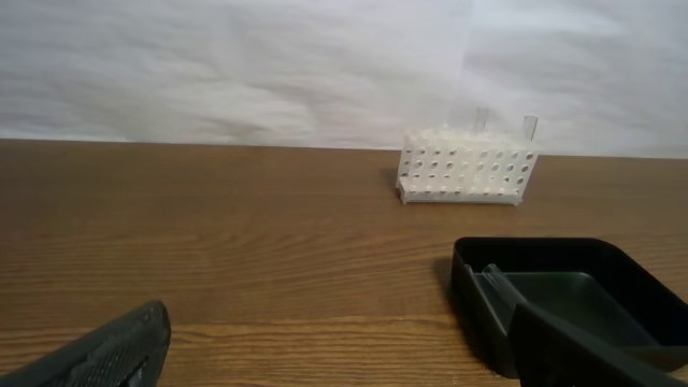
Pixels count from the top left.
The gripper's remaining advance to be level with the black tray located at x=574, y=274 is 9.4 inches.
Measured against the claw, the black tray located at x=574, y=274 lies right.
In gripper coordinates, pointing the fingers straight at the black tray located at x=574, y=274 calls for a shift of 10.0 inches right and 6.8 inches down.
